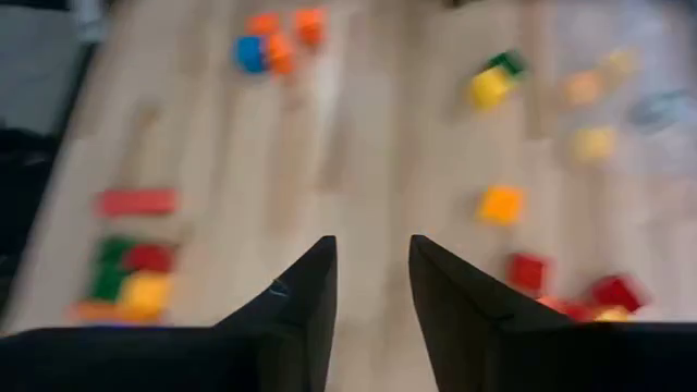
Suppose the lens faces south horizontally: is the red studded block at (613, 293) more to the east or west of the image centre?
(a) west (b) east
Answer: (a)
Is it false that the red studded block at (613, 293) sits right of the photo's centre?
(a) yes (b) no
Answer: (b)
